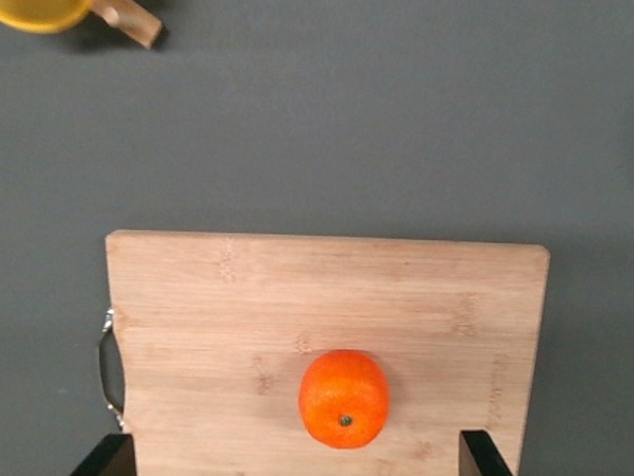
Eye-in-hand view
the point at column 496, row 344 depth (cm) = 42.4
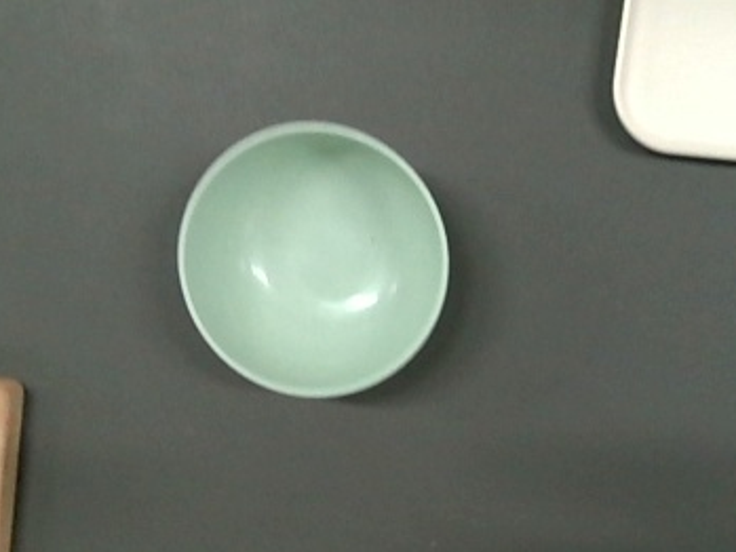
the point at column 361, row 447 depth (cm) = 46.9
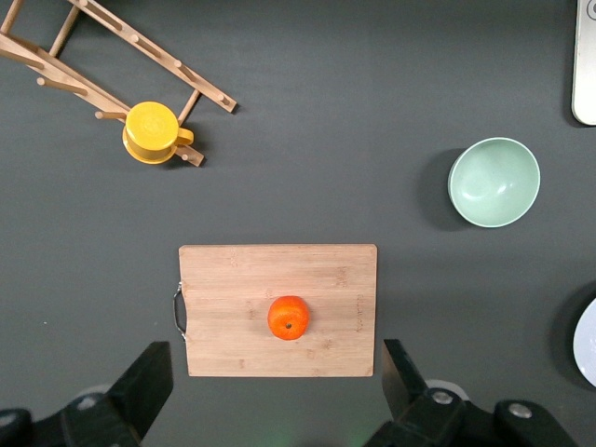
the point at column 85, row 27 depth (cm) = 55.1
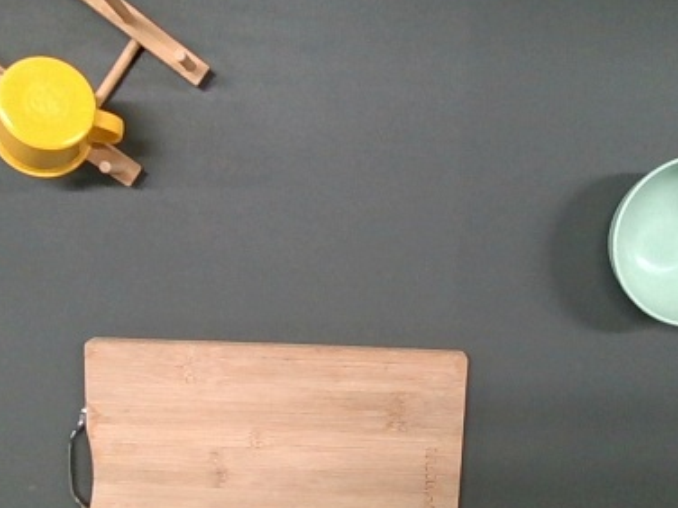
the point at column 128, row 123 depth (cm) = 59.2
